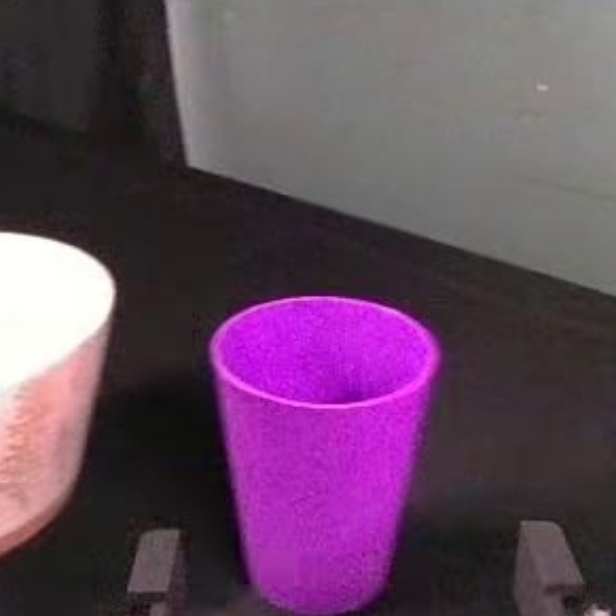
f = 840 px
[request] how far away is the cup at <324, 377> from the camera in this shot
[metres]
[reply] ~0.281 metres.
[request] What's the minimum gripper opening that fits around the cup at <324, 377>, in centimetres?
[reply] ~5.3 centimetres.
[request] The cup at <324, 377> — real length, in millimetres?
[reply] ~98 millimetres.
